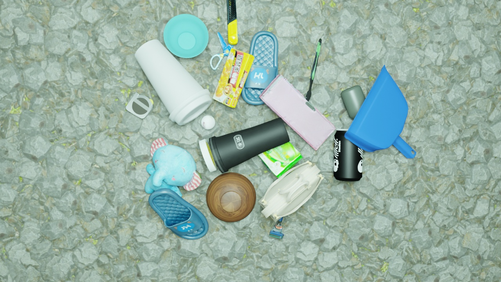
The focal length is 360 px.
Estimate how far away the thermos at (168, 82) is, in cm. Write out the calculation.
Edges: (136, 51), (199, 115)
True span parallel to the image plane ≈ 24.6 cm
Span in the image = sqrt((199 - 136)^2 + (115 - 51)^2) = 90 px
Depth = focal length * true span / span in the image = 360 * 24.6 / 90 = 98.4 cm
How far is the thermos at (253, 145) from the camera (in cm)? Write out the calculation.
Edges: (213, 156), (287, 131)
True span parallel to the image plane ≈ 21.7 cm
Span in the image = sqrt((287 - 213)^2 + (156 - 131)^2) = 78 px
Depth = focal length * true span / span in the image = 360 * 21.7 / 78 = 100.2 cm
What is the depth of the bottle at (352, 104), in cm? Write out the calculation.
Edges: (342, 90), (354, 118)
True span parallel to the image plane ≈ 8.6 cm
Span in the image = sqrt((354 - 342)^2 + (118 - 90)^2) = 30 px
Depth = focal length * true span / span in the image = 360 * 8.6 / 30 = 103.2 cm
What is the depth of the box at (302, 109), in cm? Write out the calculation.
Edges: (269, 84), (327, 139)
True span parallel to the image plane ≈ 22.5 cm
Span in the image = sqrt((327 - 269)^2 + (139 - 84)^2) = 80 px
Depth = focal length * true span / span in the image = 360 * 22.5 / 80 = 101.2 cm
